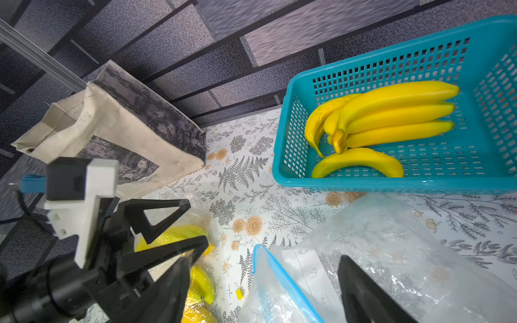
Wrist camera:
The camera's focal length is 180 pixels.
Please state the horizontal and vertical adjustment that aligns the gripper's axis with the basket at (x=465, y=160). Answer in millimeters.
right: 325 mm / down: 38 mm

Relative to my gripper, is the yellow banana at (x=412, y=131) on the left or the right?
right

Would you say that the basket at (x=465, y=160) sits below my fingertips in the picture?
no

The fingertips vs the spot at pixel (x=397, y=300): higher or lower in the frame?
higher

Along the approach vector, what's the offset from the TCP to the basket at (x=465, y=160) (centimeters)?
19.9 cm

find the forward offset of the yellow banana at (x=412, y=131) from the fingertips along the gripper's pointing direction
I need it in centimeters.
24.0 cm

